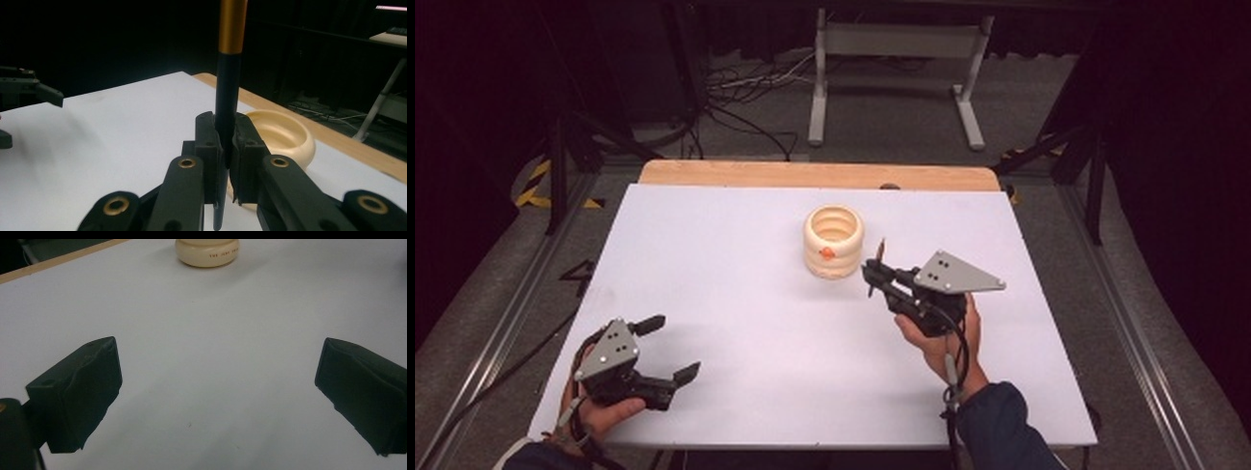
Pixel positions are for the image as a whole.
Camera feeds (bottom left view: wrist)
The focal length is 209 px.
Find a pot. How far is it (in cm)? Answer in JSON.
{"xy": [207, 251], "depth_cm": 29.8}
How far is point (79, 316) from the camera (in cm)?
24.9
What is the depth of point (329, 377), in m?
0.081
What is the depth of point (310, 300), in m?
0.260
